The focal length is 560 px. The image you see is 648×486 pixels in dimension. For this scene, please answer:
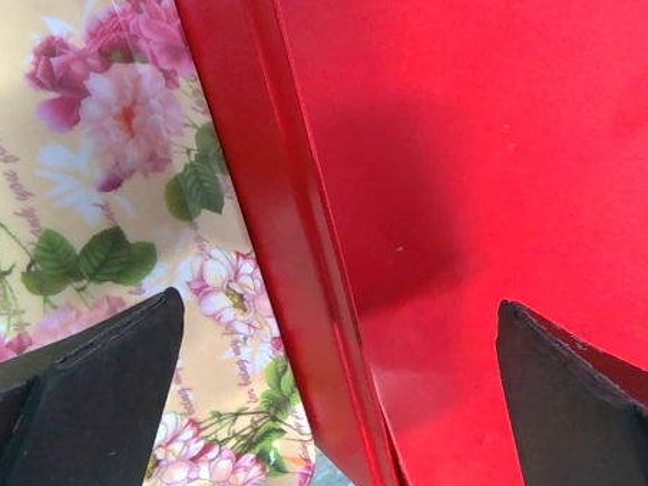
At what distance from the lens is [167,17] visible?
158 mm

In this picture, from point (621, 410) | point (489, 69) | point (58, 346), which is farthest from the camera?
point (489, 69)

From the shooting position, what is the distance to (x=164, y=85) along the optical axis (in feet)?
0.539

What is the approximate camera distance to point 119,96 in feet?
0.528

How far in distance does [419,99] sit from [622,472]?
0.102m

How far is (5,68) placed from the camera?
0.144 meters

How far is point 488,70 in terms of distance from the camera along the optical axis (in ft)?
0.499

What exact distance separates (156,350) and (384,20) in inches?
3.86

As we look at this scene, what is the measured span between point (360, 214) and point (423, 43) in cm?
4.7

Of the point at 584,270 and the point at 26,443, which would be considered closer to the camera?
the point at 26,443

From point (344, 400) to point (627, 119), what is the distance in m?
0.126

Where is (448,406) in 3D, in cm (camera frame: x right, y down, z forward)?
(3.7, 4.9, 16.5)

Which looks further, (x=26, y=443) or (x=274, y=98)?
(x=274, y=98)

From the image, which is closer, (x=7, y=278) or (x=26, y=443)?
(x=26, y=443)

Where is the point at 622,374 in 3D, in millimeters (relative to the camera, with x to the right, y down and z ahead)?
(50, 22, 91)

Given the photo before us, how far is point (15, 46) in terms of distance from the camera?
144 millimetres

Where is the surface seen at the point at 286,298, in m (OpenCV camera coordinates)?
(-0.012, 0.018, 0.185)

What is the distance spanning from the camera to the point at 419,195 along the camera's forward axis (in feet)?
0.495

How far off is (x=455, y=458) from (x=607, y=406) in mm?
101

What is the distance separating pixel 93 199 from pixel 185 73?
4.5 centimetres

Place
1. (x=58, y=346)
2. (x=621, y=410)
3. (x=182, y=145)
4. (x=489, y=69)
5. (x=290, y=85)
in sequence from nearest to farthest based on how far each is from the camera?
1. (x=621, y=410)
2. (x=58, y=346)
3. (x=290, y=85)
4. (x=489, y=69)
5. (x=182, y=145)

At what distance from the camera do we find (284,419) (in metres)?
0.223

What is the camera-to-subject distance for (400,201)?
0.489 feet
